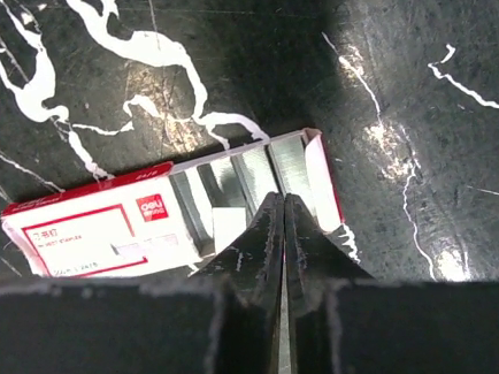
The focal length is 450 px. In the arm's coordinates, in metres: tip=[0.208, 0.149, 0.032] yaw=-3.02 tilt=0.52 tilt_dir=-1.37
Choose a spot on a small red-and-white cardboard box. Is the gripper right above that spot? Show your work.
Small red-and-white cardboard box: pixel (119, 226)
Going straight down, the gripper lands at: (289, 177)
Offset right in the image ≈ -0.063 m
Offset up in the image ≈ -0.014 m
Image right, in the arm's axes = (cos(yaw), sin(yaw)) = (cos(-3.02), sin(-3.02)) = (-0.993, -0.121)
Image up, in the arm's axes = (-sin(yaw), cos(yaw)) = (0.121, -0.993)
Move = offset right · image right + offset up · image up = -0.063 · (-0.993, -0.121) + (-0.014) · (0.121, -0.993) = (0.061, 0.022) m
Goal = tip + move = (0.208, 0.149) + (0.061, 0.022) = (0.269, 0.171) m
Length of the move = √(0.061² + 0.022²) = 0.065 m
Lined up (within 0.02 m)? 0.065 ≥ 0.02, so no
